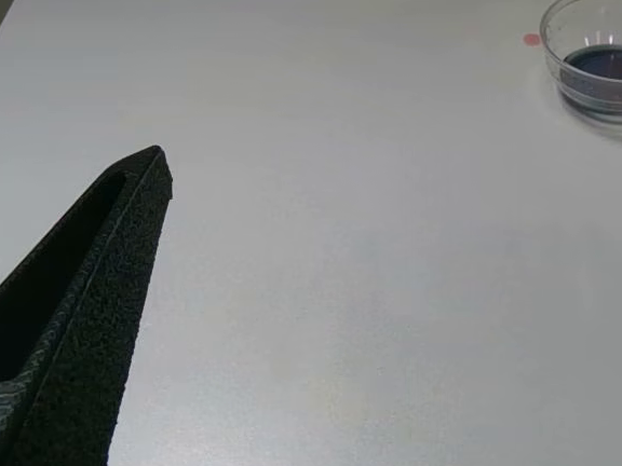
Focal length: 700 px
Can you tell me whether the spot at column 98, row 290 or the spot at column 340, row 309 is closer to the camera?
Options: the spot at column 340, row 309 | the spot at column 98, row 290
the spot at column 98, row 290
Let me know the depth of the spot at column 596, row 372.
Options: 77.0 cm | 28.5 cm | 17.4 cm | 46.9 cm
28.5 cm
Judging from the image, how far is the spot at column 562, row 414 from the spot at column 596, row 372?
Options: 2.5 cm | 5.3 cm | 11.3 cm
2.5 cm
closest to cam between the spot at column 472, row 244 and the spot at column 516, row 389?
Options: the spot at column 472, row 244 | the spot at column 516, row 389
the spot at column 516, row 389
What is the depth value of the spot at column 562, row 414?
Options: 5.2 cm | 15.9 cm | 9.1 cm | 27.8 cm
27.8 cm
Find the depth of the spot at column 151, row 402.
Options: 31.8 cm | 321.4 cm | 148.6 cm | 68.7 cm
31.8 cm
